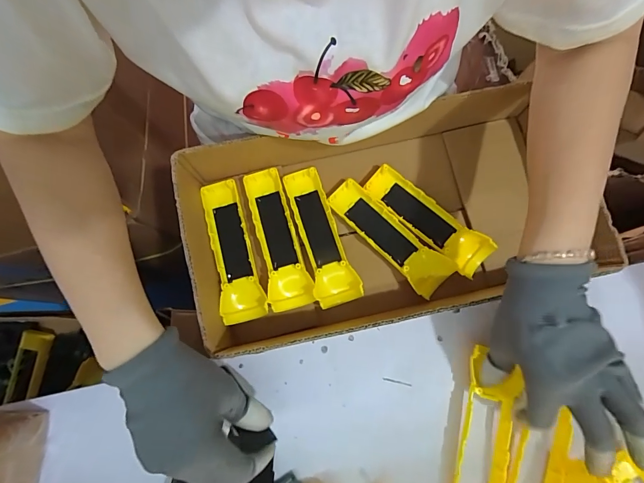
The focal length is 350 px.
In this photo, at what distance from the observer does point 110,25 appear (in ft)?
0.813

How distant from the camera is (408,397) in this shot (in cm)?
35.1

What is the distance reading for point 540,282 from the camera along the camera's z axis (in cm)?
28.0

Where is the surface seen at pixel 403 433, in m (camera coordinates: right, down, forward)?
(0.080, 0.188, 0.343)

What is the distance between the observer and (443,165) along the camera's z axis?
443 millimetres

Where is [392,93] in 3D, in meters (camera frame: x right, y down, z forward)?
(0.056, -0.118, 0.281)

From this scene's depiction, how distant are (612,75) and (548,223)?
0.129m

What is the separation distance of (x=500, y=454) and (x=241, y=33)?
1.365 ft

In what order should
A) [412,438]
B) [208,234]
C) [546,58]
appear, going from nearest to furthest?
[546,58] < [412,438] < [208,234]

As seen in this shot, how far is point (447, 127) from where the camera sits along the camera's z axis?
469 mm

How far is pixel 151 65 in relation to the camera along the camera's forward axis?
0.286 metres

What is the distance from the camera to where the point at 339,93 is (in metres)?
0.271

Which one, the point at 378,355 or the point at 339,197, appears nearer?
the point at 378,355

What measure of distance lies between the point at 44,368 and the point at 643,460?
722 mm

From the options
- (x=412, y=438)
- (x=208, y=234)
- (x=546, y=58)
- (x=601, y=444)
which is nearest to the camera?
(x=601, y=444)

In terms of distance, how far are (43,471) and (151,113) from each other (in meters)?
0.517

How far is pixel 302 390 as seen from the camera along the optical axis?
1.159 ft

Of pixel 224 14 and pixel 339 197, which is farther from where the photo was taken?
pixel 339 197

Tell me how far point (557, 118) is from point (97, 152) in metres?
0.409

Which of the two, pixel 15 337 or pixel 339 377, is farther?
pixel 15 337

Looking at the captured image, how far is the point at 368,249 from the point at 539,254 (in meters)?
0.192

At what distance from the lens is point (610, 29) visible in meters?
0.265

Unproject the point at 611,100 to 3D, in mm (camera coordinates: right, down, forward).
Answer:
(231, -112, 279)
